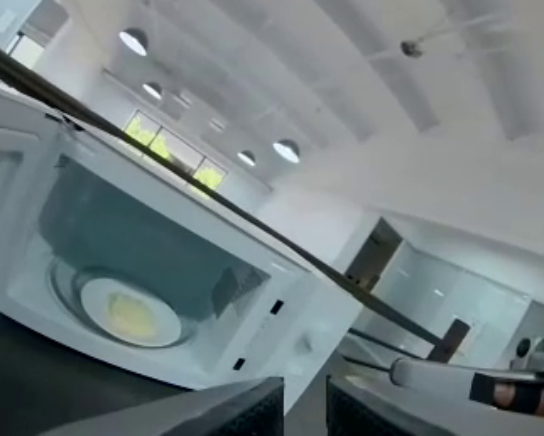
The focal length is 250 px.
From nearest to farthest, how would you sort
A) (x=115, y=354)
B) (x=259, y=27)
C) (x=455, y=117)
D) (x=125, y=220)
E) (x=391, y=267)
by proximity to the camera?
(x=115, y=354) → (x=125, y=220) → (x=455, y=117) → (x=259, y=27) → (x=391, y=267)

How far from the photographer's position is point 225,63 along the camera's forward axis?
17.705 ft

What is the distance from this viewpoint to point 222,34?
4.601 metres

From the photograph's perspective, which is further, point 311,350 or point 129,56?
point 129,56

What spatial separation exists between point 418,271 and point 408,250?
496 mm

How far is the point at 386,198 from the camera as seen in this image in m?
3.754

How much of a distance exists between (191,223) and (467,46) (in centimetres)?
315.8

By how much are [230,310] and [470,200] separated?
324.0 cm

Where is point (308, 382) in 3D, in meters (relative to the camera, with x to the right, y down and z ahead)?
(0.051, 0.258, 0.348)

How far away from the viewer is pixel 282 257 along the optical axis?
1.096ft

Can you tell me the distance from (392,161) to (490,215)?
2.122 metres

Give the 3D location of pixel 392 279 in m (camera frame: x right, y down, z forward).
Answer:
(2.528, 1.273, 4.872)

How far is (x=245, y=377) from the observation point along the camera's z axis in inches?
13.00

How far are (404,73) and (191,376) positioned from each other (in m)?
4.127

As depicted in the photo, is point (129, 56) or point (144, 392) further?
point (129, 56)

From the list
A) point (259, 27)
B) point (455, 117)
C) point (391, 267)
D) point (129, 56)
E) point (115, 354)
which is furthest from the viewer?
point (129, 56)

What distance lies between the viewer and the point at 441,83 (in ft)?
9.207

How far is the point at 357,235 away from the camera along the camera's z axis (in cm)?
431.3

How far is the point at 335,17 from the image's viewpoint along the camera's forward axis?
9.754 feet

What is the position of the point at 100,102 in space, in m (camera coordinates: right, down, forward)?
(-4.453, -3.050, 5.977)

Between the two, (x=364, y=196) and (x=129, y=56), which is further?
(x=129, y=56)

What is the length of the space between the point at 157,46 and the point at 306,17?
424.4cm

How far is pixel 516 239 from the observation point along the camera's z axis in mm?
1847
